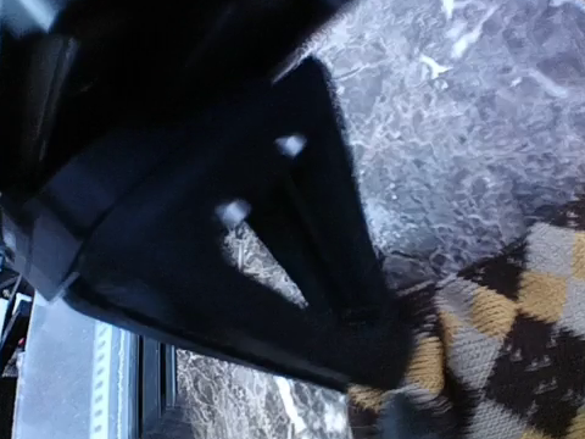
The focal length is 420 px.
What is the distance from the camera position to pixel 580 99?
3.79 inches

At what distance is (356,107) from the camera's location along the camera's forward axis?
0.171 m

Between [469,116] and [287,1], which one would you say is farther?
[469,116]

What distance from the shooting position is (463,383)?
0.090 metres

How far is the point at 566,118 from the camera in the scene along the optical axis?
99 mm

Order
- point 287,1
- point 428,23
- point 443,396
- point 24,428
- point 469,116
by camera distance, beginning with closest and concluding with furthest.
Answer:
point 287,1, point 443,396, point 469,116, point 428,23, point 24,428

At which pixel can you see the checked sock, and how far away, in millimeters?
(570, 362), 71 millimeters

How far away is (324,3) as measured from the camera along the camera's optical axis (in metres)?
0.067

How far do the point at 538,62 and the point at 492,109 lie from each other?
0.87 inches

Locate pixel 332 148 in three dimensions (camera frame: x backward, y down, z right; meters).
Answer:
(-0.091, -0.016, 0.009)

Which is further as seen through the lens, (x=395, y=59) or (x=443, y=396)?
(x=395, y=59)

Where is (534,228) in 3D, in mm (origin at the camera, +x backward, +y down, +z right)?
(-98, 3, 64)

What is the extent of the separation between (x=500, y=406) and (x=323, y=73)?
8.6 cm

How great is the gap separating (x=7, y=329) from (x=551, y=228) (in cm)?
84.8

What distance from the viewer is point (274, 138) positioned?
0.246 ft

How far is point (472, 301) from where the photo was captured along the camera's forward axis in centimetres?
9.7

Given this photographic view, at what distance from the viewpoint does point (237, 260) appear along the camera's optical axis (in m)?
0.196

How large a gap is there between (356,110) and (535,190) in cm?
8.9
